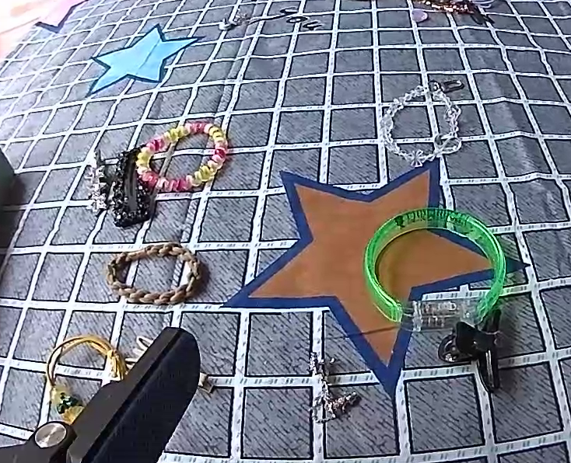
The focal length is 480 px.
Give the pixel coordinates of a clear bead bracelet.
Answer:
(419, 130)

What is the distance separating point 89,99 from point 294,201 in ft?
0.848

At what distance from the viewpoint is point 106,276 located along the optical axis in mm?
289

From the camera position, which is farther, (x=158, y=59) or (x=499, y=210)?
(x=158, y=59)

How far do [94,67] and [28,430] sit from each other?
1.231ft

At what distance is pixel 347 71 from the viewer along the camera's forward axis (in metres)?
0.387

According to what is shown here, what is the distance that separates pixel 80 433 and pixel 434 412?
0.172 m

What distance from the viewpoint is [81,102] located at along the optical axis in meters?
0.423

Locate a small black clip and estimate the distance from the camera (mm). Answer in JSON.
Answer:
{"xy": [474, 346], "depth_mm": 208}

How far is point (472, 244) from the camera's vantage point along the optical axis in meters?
0.259

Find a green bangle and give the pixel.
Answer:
(434, 262)

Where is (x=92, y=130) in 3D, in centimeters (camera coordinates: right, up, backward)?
(-17.3, 8.4, -39.2)

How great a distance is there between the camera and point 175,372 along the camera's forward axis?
103mm

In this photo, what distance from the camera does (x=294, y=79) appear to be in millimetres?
386

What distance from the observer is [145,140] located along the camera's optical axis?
36.8 cm

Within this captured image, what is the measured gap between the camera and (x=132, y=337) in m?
0.258

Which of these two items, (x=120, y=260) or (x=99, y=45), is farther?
(x=99, y=45)

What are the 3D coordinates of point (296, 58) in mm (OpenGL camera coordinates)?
(6, 153, -410)

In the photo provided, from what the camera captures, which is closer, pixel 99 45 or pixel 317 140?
pixel 317 140

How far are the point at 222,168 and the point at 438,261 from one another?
6.35 inches
